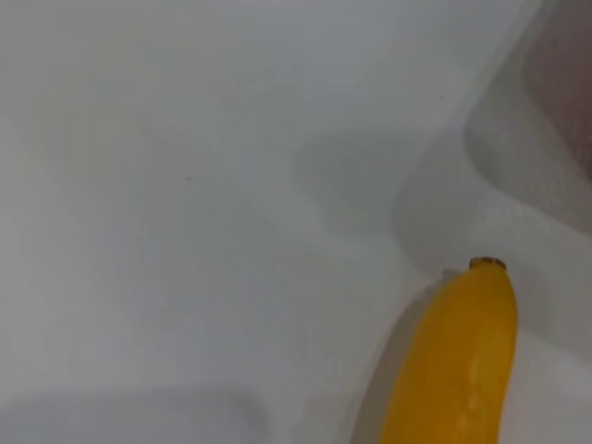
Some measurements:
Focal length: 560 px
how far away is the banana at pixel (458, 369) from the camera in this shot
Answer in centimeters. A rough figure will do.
20cm
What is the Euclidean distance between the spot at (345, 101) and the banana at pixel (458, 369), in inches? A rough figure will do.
7in
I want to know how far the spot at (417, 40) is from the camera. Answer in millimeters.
326mm
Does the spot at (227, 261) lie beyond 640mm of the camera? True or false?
False
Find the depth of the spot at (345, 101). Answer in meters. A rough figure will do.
0.31m
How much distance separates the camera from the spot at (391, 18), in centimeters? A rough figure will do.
33cm
